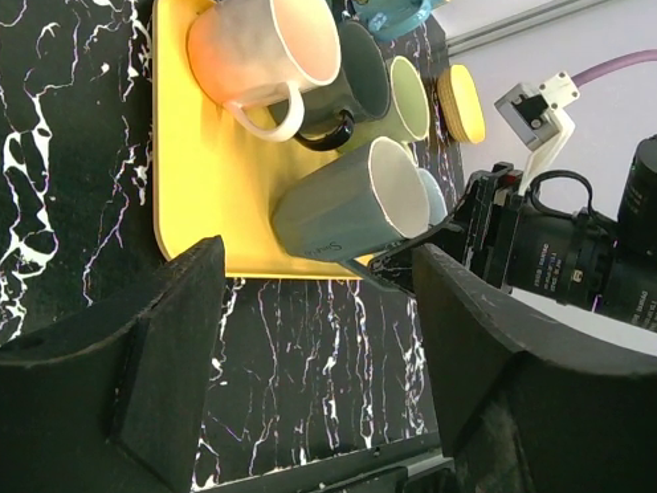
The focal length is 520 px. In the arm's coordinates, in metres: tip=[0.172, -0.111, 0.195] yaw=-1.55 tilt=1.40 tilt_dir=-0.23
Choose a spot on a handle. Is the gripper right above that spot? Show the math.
Handle: pixel (341, 134)
Going straight down, the gripper lands at: (1, 313)
Error right in the image ≈ 0.185 m
Error up in the image ≈ 0.163 m
Image right, in the arm's axes = (cos(yaw), sin(yaw)) = (cos(-1.55), sin(-1.55)) = (0.021, -1.000)
Image up, in the arm's axes = (-sin(yaw), cos(yaw)) = (1.000, 0.021)
Move = error right × image right + error up × image up = 0.185 × (0.021, -1.000) + 0.163 × (1.000, 0.021) = (0.167, -0.182) m
New position = tip + move = (0.172, -0.111) + (0.167, -0.182) = (0.339, -0.293) m
Length of the move = √(0.167² + (-0.182)²) = 0.247 m
Lined up (within 0.02 m)? 0.247 ≥ 0.02, so no
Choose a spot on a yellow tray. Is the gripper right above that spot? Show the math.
Yellow tray: pixel (219, 178)
Going straight down, the gripper lands at: (1, 313)
Error right in the image ≈ 0.129 m
Error up in the image ≈ 0.121 m
Image right, in the arm's axes = (cos(yaw), sin(yaw)) = (cos(-1.55), sin(-1.55)) = (0.021, -1.000)
Image up, in the arm's axes = (-sin(yaw), cos(yaw)) = (1.000, 0.021)
Move = error right × image right + error up × image up = 0.129 × (0.021, -1.000) + 0.121 × (1.000, 0.021) = (0.124, -0.126) m
New position = tip + move = (0.172, -0.111) + (0.124, -0.126) = (0.296, -0.237) m
Length of the move = √(0.124² + (-0.126)²) = 0.177 m
Lined up (within 0.02 m)? 0.177 ≥ 0.02, so no
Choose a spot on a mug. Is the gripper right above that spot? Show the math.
Mug: pixel (264, 45)
Going straight down, the gripper lands at: (1, 313)
Error right in the image ≈ 0.089 m
Error up in the image ≈ 0.186 m
Image right, in the arm's axes = (cos(yaw), sin(yaw)) = (cos(-1.55), sin(-1.55)) = (0.021, -1.000)
Image up, in the arm's axes = (-sin(yaw), cos(yaw)) = (1.000, 0.021)
Move = error right × image right + error up × image up = 0.089 × (0.021, -1.000) + 0.186 × (1.000, 0.021) = (0.188, -0.085) m
New position = tip + move = (0.172, -0.111) + (0.188, -0.085) = (0.360, -0.196) m
Length of the move = √(0.188² + (-0.085)²) = 0.206 m
Lined up (within 0.02 m)? 0.206 ≥ 0.02, so no
